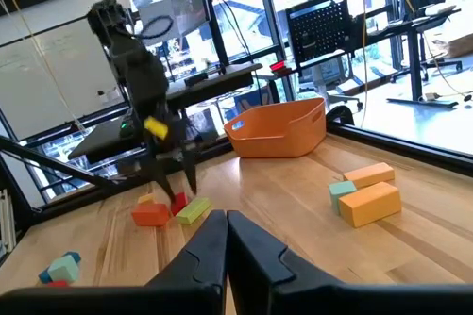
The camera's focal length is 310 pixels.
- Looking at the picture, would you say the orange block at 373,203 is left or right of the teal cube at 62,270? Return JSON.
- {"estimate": "right"}
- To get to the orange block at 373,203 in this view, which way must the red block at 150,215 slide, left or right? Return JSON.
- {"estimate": "right"}
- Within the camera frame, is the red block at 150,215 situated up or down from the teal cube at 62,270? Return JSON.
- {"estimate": "up"}
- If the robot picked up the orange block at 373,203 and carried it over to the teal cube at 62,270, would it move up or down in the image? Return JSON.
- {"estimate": "down"}
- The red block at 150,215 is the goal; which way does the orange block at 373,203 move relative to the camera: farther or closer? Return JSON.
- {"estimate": "farther"}
